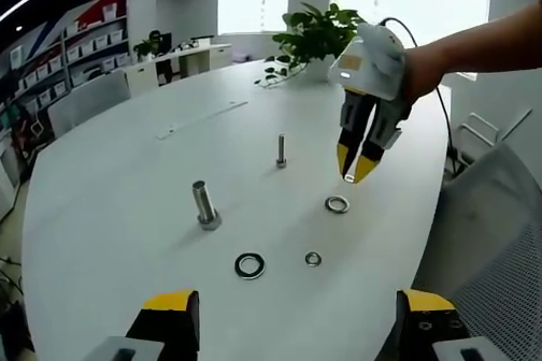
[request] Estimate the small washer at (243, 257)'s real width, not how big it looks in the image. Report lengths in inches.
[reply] 1.4
